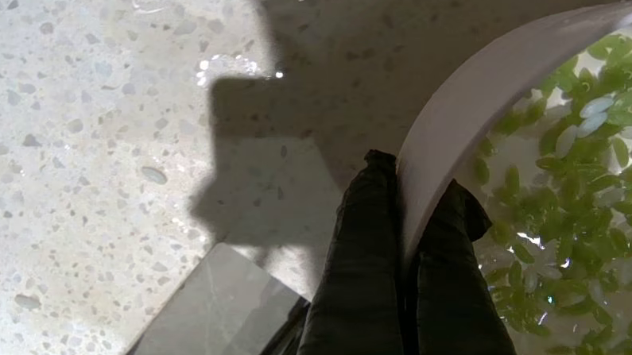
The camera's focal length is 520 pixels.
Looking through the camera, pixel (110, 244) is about eighteen centimetres away.
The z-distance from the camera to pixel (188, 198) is seventeen centimetres.
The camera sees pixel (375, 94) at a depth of sixteen centimetres.
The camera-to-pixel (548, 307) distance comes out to sixteen centimetres.
